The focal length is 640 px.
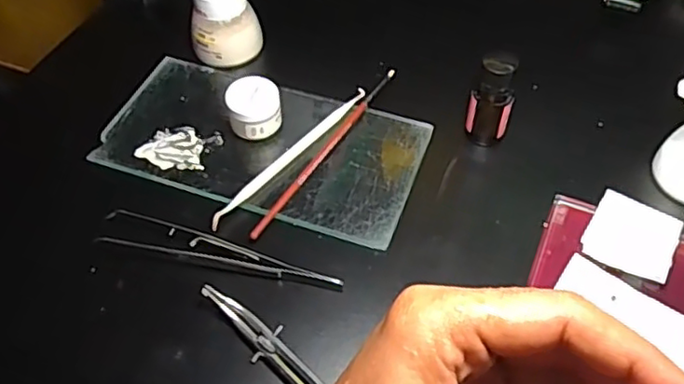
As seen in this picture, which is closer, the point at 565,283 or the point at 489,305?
the point at 489,305

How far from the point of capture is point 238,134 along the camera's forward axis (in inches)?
15.85

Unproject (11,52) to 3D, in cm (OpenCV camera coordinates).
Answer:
(-33.8, -14.3, 65.4)

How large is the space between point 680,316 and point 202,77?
0.328 m

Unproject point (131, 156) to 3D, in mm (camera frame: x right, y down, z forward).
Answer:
(-132, -22, 400)

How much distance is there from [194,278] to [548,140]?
237 mm

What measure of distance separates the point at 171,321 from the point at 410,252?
135mm

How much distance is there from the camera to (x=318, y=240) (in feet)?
1.197

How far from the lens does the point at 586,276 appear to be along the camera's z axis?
1.094 feet

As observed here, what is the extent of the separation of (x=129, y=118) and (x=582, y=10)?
34.8 centimetres

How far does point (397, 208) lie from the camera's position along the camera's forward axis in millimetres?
378

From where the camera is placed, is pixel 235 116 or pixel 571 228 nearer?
pixel 571 228

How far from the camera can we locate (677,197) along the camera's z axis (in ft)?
1.235

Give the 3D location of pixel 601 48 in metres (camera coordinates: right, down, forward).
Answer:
(0.189, -0.104, 0.465)

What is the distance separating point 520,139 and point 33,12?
0.498 m

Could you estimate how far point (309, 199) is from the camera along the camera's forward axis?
37.9 cm

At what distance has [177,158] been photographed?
399 millimetres

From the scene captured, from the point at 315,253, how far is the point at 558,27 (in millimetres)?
270

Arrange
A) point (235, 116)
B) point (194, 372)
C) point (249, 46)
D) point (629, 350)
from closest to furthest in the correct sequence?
point (629, 350), point (194, 372), point (235, 116), point (249, 46)

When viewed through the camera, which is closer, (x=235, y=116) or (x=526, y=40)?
(x=235, y=116)

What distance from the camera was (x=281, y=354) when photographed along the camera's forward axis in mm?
321

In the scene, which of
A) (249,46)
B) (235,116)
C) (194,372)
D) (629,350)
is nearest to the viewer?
(629,350)

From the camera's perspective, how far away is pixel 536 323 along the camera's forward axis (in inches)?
7.41
